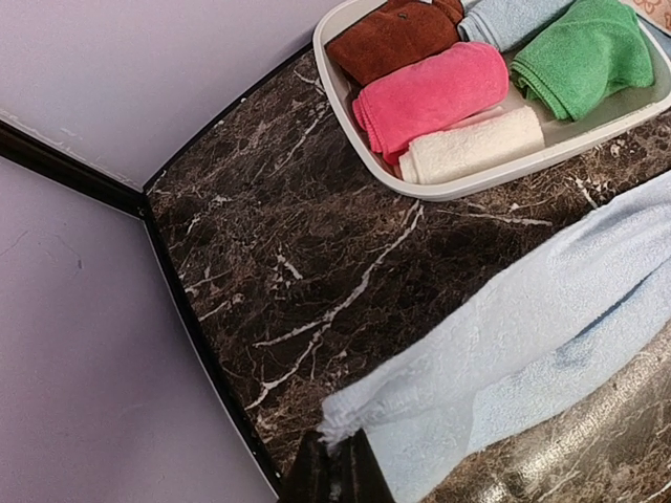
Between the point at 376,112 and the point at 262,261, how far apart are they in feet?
0.651

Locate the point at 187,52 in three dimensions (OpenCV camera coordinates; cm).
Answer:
(-18.0, -25.7, 39.1)

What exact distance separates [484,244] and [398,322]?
11.0 cm

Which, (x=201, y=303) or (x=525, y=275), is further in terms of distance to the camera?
(x=201, y=303)

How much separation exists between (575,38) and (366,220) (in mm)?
293

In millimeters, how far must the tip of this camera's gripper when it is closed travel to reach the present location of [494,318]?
201

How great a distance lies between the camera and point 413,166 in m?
0.298

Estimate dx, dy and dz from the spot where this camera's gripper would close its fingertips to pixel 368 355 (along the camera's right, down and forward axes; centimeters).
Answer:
(3.7, 4.4, 23.9)

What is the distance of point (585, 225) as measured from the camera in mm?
255

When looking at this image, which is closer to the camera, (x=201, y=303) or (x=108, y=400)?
(x=108, y=400)

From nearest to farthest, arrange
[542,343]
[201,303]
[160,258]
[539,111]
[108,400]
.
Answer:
1. [542,343]
2. [108,400]
3. [539,111]
4. [201,303]
5. [160,258]

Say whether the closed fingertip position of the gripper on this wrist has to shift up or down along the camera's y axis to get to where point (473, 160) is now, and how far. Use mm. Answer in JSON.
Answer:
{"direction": "up", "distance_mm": 131}

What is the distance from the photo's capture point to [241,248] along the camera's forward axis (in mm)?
407

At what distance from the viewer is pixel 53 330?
263 mm

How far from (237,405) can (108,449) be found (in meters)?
0.165

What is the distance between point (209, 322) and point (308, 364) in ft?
0.435

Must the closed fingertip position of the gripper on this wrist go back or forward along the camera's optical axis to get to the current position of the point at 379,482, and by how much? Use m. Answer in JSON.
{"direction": "back", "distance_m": 0.028}

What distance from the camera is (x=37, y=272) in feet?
0.921

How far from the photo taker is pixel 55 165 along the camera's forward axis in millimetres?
370

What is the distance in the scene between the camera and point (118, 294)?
381mm

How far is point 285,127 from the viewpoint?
1.408ft

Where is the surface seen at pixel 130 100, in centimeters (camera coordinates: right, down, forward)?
(-25.8, -20.0, 39.7)

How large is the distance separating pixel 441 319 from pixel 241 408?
0.767 ft

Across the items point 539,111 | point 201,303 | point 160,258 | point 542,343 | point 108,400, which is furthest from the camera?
point 160,258

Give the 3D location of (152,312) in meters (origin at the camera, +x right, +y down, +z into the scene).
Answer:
(-0.221, 0.077, 0.417)

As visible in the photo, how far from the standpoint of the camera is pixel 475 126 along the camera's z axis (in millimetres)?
291
